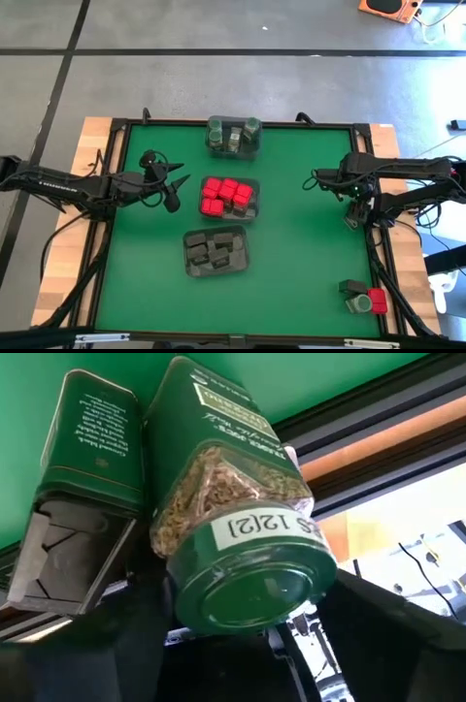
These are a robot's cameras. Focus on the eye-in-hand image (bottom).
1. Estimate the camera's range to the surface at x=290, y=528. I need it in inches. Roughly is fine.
~3 inches
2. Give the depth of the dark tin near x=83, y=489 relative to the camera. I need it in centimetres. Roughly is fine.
~9 centimetres
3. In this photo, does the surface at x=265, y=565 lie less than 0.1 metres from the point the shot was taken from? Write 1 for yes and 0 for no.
1
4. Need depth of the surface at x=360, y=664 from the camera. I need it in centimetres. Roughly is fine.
~8 centimetres
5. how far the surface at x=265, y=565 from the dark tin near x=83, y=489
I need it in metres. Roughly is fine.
~0.06 metres
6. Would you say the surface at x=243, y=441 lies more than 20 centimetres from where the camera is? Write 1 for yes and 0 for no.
0
